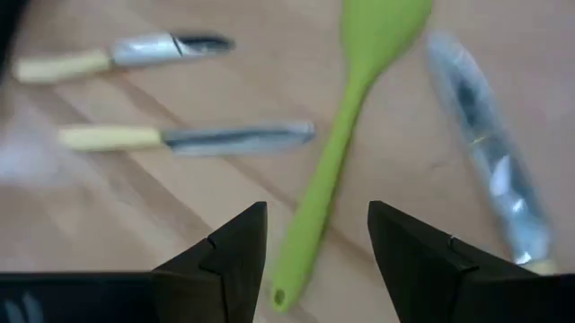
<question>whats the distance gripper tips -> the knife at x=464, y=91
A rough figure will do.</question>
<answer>~9 cm.</answer>
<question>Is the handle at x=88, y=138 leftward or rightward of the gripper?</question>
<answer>Left.</answer>
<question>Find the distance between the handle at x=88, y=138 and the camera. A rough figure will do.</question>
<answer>~22 cm.</answer>
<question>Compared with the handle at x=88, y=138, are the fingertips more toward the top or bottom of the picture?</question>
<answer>Bottom.</answer>
